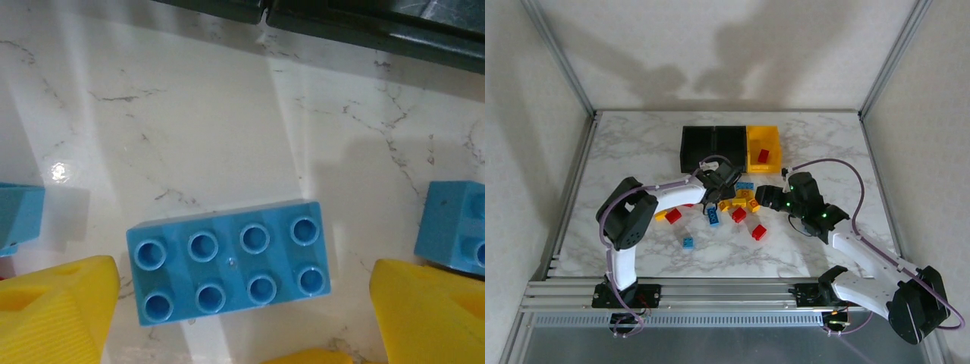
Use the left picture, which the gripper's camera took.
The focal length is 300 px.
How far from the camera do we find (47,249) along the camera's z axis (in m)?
0.109

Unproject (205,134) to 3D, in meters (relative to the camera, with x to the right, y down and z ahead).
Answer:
(-0.014, -0.018, 0.114)

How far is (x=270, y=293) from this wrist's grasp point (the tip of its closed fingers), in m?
0.011

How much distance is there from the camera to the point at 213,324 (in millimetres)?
114

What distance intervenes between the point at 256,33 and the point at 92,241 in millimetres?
102

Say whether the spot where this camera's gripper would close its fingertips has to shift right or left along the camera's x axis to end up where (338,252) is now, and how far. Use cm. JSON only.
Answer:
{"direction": "right", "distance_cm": 3.8}

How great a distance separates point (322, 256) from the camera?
0.101m

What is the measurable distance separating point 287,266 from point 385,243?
0.048 m

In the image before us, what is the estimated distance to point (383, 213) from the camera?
12.0cm

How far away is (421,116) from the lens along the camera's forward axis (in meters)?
0.122

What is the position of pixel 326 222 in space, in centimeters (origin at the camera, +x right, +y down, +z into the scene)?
(3.4, 1.7, 11.8)

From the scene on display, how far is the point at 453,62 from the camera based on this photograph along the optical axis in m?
0.097

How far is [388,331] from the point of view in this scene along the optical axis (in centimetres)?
8.4

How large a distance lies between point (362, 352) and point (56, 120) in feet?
0.492

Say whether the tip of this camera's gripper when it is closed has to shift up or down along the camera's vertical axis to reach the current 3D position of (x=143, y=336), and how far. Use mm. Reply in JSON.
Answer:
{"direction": "down", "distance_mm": 30}

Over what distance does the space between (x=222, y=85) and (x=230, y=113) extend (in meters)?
0.011

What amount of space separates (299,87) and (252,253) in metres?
0.067

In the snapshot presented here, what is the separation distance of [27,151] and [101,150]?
0.027m

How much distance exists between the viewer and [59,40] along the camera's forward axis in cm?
10.9

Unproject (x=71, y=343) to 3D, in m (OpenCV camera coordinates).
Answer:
(-0.042, 0.040, 0.072)

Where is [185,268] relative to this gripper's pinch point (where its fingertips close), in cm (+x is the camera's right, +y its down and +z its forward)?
(-1.9, -0.1, 0.1)

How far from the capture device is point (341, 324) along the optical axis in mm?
119

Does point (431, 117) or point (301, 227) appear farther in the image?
point (431, 117)

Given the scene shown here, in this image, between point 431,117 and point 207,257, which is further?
point 431,117
